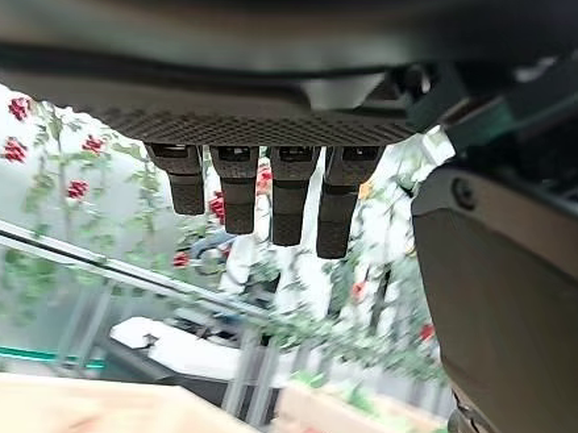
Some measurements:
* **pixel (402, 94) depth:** 6.5 cm
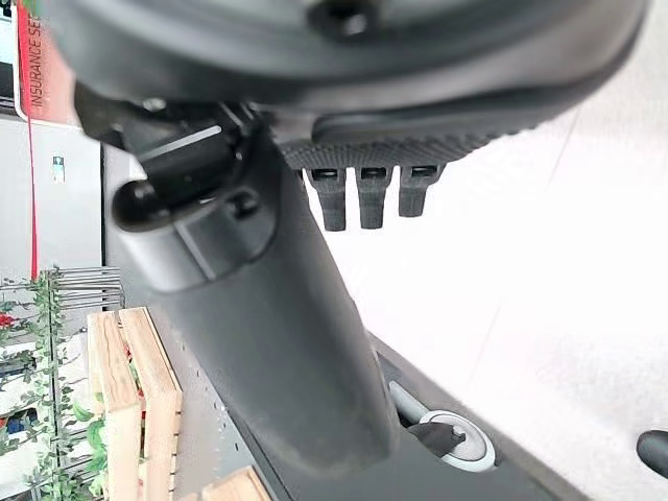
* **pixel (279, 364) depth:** 6.1 cm
